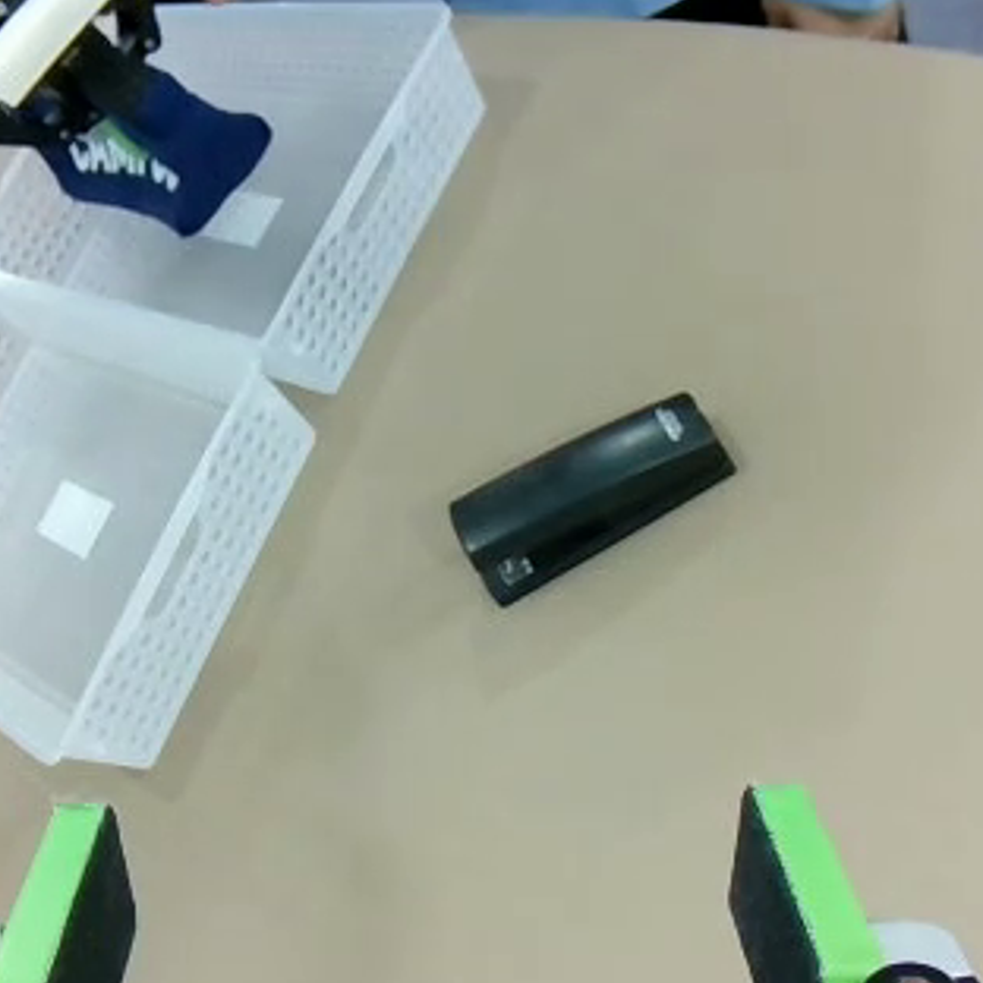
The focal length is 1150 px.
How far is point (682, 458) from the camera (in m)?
0.45
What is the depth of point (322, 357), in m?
0.57
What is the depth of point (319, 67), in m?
0.66
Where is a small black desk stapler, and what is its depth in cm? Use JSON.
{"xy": [593, 499], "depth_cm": 45.7}
